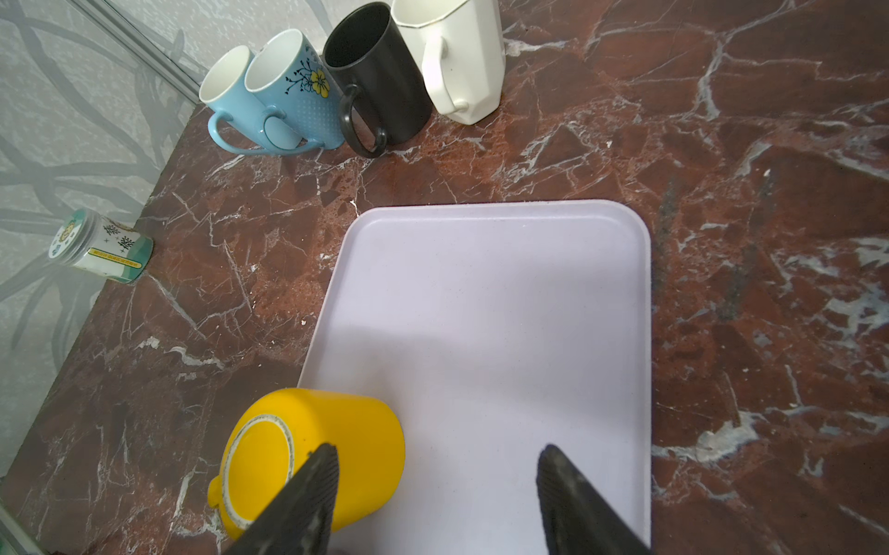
Measured from the gripper's fingertips, which is farther: the black mug at [368, 60] or the yellow mug at [297, 419]? The black mug
Judging by the picture, is the gripper right of the white mug at [452, 31] or left of it? Left
Along the gripper's pointing axis, does a displacement of 0.1 m bring the fingertips beyond the plane level with the white mug at [452, 31]? No
